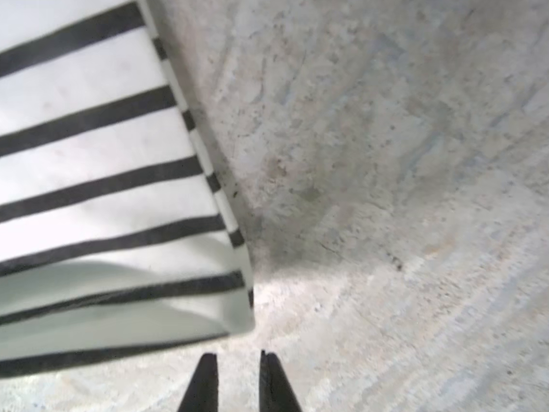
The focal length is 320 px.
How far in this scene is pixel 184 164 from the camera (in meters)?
0.092

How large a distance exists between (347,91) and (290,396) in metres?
0.074

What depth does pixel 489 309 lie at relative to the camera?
5.30 inches

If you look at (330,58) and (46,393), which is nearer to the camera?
(330,58)

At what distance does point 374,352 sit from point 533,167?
0.265 feet

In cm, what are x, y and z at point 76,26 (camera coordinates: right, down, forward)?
(-4.9, -4.2, 7.2)

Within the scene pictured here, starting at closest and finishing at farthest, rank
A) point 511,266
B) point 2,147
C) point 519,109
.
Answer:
point 2,147 → point 519,109 → point 511,266

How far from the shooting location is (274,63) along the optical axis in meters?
0.086

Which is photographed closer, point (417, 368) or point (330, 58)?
point (330, 58)

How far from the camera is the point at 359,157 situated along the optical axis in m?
0.101

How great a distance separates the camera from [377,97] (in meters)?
0.094

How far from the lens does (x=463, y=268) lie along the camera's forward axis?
4.90 inches

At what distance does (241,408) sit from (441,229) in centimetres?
10.7

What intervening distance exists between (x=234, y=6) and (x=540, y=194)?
10.8 cm

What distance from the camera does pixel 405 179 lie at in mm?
106

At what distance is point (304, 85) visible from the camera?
8.9 centimetres

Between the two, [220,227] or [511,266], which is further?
[511,266]

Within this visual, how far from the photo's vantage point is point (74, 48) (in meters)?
0.074

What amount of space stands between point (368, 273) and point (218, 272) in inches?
2.07

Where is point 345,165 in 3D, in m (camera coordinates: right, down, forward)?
(0.020, -0.012, 0.102)

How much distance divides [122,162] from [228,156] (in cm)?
3.1

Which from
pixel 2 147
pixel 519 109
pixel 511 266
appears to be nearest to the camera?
pixel 2 147

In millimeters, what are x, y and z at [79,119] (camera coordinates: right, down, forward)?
(-54, -22, 81)
